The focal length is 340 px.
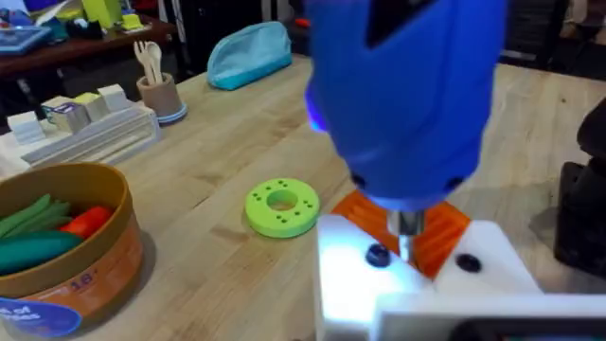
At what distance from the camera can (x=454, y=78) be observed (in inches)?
3.65

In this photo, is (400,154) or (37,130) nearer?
(400,154)

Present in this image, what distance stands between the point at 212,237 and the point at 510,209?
1.183ft

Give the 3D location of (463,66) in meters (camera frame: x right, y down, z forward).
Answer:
(0.043, -0.029, 0.092)

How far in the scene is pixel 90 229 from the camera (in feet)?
1.044

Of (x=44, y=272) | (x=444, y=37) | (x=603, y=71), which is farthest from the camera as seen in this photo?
(x=603, y=71)

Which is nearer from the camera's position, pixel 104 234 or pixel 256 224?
pixel 104 234

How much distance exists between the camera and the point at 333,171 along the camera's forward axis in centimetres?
48.5

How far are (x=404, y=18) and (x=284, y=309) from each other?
11.34 inches

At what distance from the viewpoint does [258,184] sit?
0.464 metres

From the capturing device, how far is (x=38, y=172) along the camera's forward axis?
0.330 m

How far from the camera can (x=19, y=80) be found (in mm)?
1244

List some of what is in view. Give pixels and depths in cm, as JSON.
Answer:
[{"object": "brown bucket", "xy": [95, 265], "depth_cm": 27.1}]

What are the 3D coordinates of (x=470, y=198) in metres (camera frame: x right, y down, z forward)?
(0.217, 0.031, 0.440)

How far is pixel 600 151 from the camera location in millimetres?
305

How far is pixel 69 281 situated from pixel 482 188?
46.4 centimetres

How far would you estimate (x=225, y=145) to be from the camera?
1.777 feet

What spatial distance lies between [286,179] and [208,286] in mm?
161
